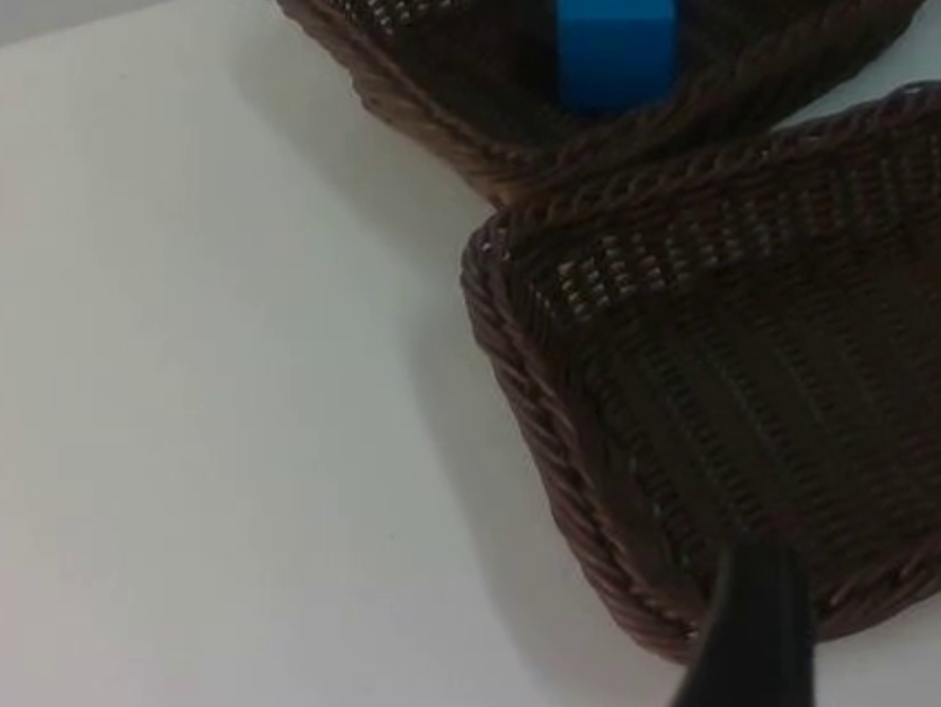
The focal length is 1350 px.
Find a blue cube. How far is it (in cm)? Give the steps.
Position in the image: (618, 38)
Opposite edges: (559, 32), (676, 27)
Apparent size = √((676 - 559)² + (32 - 27)²) = 117 px
Real size ≈ 4.9 cm
Distance = focal length × real size / apparent size = 1350 × 4.9 / 117 = 56.5 cm
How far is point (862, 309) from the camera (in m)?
0.534
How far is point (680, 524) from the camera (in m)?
0.465
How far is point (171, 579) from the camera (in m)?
0.461
